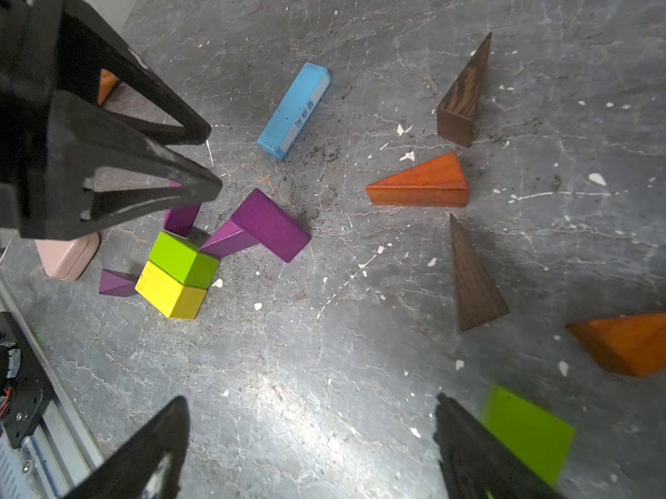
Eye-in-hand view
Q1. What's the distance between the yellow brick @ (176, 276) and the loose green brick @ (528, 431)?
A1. It comes to 25.9 cm.

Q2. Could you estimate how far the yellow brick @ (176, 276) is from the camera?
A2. Estimated at 24.1 cm.

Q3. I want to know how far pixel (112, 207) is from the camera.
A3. That's 13.9 cm.

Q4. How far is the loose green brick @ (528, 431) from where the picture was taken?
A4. It's roughly 13.5 cm from the lens.

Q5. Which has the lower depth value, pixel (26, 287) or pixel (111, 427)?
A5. That's pixel (111, 427).

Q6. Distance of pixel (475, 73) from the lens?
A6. It's 18.7 cm away.

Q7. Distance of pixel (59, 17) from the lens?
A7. That's 11.5 cm.

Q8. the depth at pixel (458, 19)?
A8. Depth: 23.5 cm.

